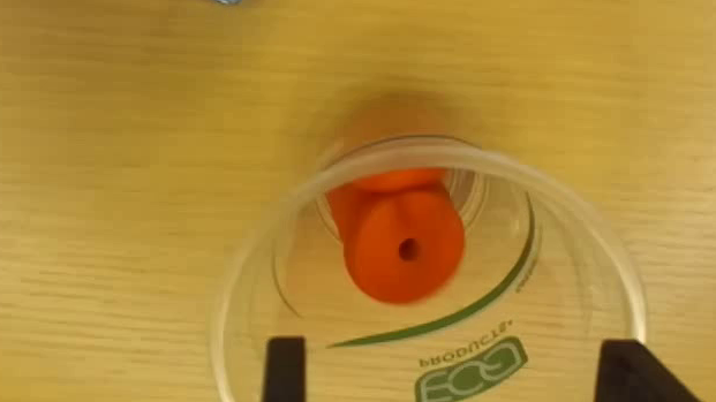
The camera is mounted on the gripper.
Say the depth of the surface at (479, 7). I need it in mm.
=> About 264 mm from the camera.
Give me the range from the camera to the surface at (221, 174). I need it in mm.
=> About 285 mm.
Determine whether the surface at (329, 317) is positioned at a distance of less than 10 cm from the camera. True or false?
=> false
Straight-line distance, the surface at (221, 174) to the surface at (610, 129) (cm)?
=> I'd say 12.8 cm.
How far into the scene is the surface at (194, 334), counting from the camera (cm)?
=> That's 31.1 cm.
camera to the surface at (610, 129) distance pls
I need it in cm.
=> Depth: 28.1 cm.
